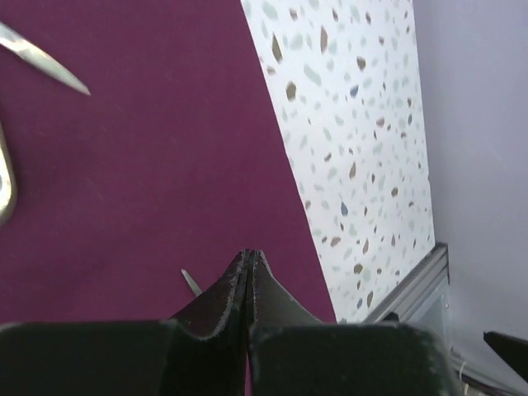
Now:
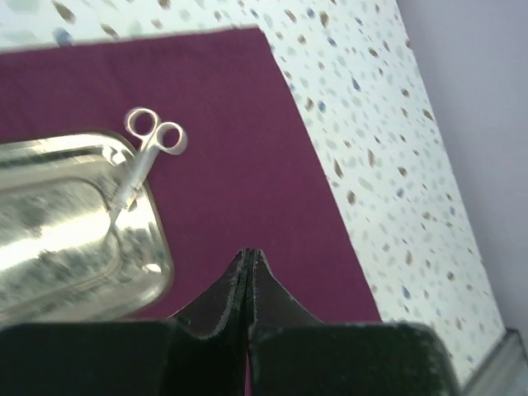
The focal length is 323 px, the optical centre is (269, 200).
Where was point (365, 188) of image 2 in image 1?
[309, 82]
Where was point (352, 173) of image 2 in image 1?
[294, 59]
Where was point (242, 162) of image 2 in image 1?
[122, 23]
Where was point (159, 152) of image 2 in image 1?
out of view
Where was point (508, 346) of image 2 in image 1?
[435, 259]
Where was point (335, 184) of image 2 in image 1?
[269, 72]
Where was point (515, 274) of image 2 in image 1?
[457, 192]
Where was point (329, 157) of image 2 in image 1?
[263, 33]
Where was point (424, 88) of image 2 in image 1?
out of view
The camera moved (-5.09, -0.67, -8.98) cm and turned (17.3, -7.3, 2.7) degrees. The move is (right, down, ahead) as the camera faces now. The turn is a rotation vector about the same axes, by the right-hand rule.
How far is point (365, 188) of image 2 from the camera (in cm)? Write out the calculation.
Match in image 1: (309, 82)
Lens distortion: small
Without the rotation = (309, 82) rotated by (-17.3, 7.3, -2.7) degrees = (345, 180)
Shift in x = 345 - 365 = -20 px
Pixels from centre = 345 - 269 = 76 px
Depth = (focal length * move right - pixels from centre * move ahead) / shift = (323 * (-5.09) - 76 * (-8.98)) / (-20) = (-1644.07 - (-682.48)) / (-20) = -961.59 / (-20) = 48.1 cm
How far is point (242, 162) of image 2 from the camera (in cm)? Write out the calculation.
Match in image 1: (122, 23)
Lens distortion: small
Without the rotation = (122, 23) rotated by (-17.3, 7.3, -2.7) degrees = (176, 145)
Shift in x = 176 - 242 = -66 px
Pixels from centre = 176 - 269 = -93 px
Depth = (focal length * move right - pixels from centre * move ahead) / shift = (323 * (-5.09) - (-93) * (-8.98)) / (-66) = (-1644.07 - 835.14) / (-66) = -2479.21 / (-66) = 37.6 cm
